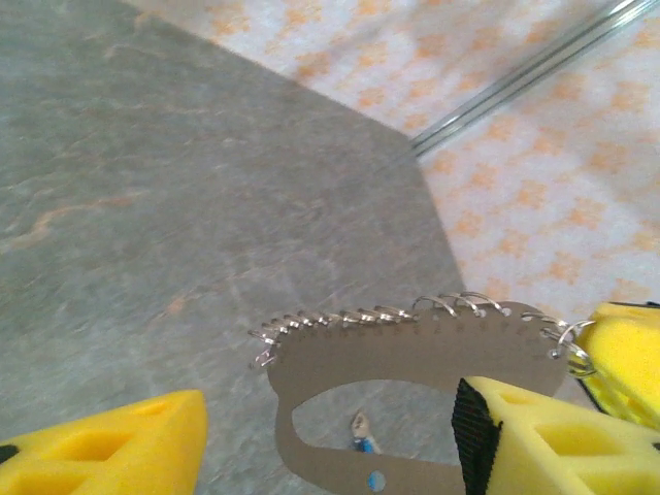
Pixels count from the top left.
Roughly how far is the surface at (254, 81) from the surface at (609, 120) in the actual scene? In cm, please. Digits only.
56.0
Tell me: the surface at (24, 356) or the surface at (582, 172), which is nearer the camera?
surface at (24, 356)
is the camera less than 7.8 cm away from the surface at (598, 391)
no
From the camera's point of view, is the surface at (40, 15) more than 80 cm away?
no
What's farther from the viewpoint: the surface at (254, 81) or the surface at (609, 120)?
surface at (609, 120)
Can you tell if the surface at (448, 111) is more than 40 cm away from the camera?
yes
